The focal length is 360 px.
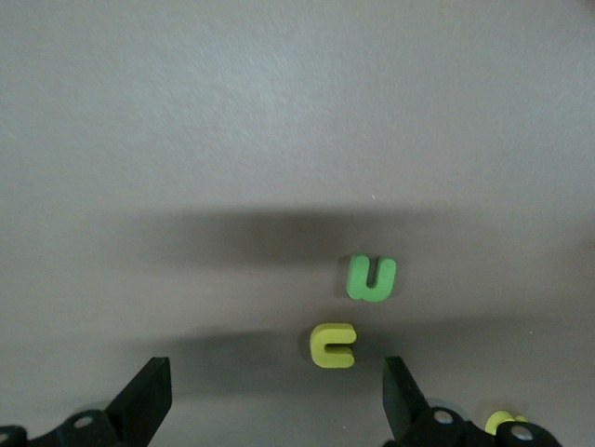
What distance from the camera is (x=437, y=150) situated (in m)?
0.19

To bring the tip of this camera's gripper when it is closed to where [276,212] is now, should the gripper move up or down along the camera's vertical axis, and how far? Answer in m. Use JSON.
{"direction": "up", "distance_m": 0.070}

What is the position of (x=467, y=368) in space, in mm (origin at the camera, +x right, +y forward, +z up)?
(98, 211, -83)

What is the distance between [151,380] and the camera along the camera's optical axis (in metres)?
0.13

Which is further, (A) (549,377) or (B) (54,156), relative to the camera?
(A) (549,377)

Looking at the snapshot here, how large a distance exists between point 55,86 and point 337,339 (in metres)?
0.19

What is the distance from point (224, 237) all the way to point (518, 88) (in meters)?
0.17

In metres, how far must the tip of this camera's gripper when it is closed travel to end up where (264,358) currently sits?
0.04

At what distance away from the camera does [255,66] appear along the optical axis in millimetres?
174

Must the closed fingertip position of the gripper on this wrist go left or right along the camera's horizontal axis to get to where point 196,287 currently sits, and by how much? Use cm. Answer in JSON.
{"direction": "left", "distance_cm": 4.5}

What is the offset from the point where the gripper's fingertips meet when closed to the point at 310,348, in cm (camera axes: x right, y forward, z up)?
(1.6, 3.8, -0.6)

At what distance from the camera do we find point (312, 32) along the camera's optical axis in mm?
173

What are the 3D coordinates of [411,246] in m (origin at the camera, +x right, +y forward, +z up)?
(0.060, 0.195, -0.010)

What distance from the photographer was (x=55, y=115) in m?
0.17

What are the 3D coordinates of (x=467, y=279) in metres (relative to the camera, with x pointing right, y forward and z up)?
(0.093, 0.201, -0.029)

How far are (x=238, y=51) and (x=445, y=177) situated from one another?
12.2 centimetres

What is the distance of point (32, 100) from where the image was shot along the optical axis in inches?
6.68

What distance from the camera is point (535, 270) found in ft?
0.67

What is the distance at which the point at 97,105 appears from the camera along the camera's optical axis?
0.17m

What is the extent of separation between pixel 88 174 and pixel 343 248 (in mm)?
134

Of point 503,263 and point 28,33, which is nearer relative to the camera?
point 28,33

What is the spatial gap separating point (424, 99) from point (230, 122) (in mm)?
99

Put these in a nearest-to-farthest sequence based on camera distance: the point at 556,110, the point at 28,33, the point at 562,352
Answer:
the point at 28,33 < the point at 556,110 < the point at 562,352

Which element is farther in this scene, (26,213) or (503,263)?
(503,263)

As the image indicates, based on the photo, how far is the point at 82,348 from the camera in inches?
7.60

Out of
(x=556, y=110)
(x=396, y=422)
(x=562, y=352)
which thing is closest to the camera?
(x=396, y=422)

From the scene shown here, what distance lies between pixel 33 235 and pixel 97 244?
0.03 m
